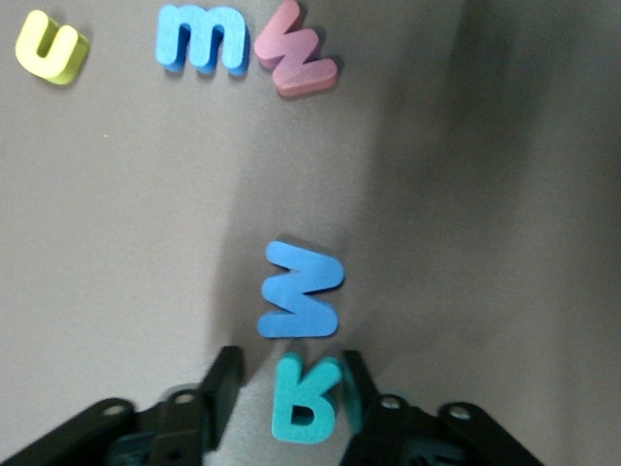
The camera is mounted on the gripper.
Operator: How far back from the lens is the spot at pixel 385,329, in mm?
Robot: 152 millimetres
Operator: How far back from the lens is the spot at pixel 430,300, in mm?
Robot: 150 millimetres
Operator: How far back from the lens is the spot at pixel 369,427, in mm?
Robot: 99 millimetres
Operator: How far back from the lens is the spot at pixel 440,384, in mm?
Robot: 151 millimetres
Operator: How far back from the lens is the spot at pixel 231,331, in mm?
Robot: 159 millimetres
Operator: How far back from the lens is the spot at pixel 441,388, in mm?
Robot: 151 millimetres
